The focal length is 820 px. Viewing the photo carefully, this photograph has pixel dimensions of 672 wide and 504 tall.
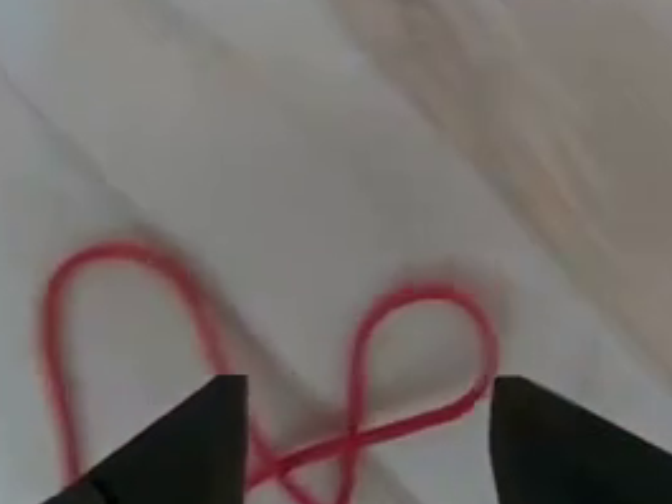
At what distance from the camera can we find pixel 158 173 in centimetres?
13.0

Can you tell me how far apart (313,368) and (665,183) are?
6.2 cm

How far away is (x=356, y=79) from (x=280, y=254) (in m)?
0.030

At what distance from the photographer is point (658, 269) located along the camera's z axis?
13.1cm

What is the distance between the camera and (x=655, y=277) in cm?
13.1

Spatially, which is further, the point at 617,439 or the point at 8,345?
the point at 8,345

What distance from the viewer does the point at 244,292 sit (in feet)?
0.440

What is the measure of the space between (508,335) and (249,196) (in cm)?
4.7

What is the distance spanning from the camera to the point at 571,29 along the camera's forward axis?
12.2cm

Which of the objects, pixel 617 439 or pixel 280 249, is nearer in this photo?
pixel 617 439

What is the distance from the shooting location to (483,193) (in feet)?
0.423

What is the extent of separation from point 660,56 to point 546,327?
44mm

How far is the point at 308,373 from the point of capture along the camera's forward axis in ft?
0.451

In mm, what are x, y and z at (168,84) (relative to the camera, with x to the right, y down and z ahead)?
(-26, -26, 126)

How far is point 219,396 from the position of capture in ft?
0.315

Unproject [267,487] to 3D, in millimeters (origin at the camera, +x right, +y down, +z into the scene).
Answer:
(-12, 41, 143)

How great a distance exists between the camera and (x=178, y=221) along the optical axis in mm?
132

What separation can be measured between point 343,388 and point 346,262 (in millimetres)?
22

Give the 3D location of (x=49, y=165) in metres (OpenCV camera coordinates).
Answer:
(-0.046, -0.014, 0.130)

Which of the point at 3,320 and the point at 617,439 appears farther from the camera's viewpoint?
the point at 3,320
